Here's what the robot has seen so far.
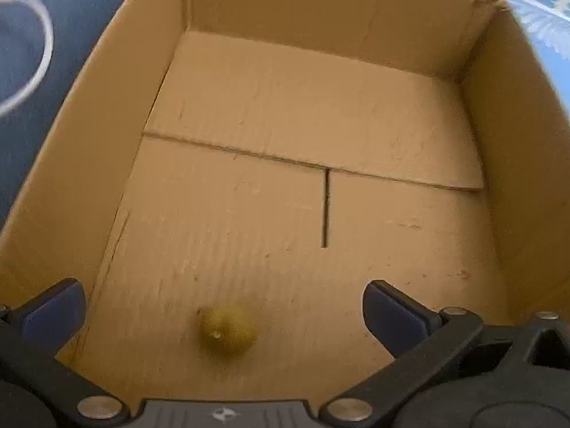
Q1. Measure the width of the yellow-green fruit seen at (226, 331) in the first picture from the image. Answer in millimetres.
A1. 32

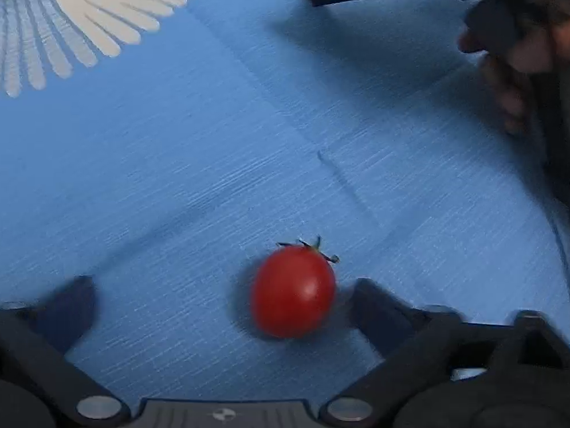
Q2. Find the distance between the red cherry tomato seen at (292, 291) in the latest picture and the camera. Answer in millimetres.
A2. 139

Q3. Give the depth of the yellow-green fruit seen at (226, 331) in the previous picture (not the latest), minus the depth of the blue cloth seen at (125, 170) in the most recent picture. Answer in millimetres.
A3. 41

